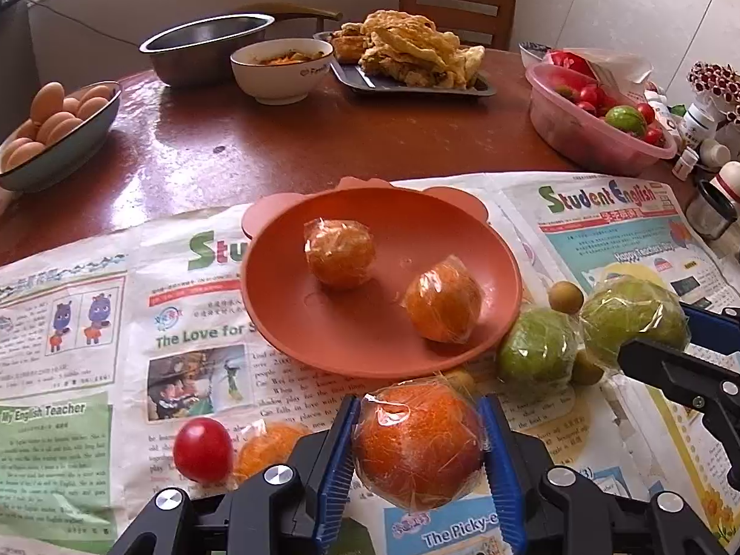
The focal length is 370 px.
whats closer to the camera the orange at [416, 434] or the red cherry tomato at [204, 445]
orange
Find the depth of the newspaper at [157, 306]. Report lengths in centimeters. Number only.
18.4
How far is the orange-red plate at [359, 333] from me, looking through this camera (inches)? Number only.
7.9
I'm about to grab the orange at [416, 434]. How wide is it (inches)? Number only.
1.4
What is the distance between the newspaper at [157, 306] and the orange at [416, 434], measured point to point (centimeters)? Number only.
18.3
